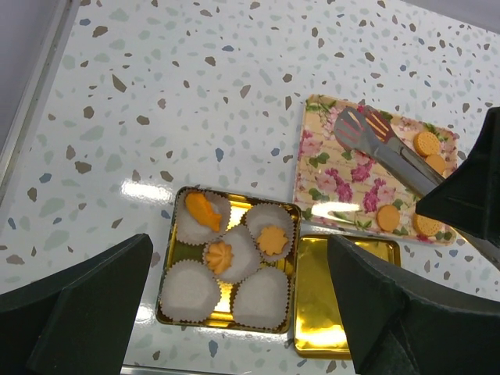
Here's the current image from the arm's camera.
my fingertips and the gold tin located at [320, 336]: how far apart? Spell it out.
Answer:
thirty-seven centimetres
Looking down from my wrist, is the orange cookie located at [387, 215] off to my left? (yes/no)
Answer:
no
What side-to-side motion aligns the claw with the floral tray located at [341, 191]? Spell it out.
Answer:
fifteen centimetres to the right
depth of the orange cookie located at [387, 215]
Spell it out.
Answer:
forty-nine centimetres
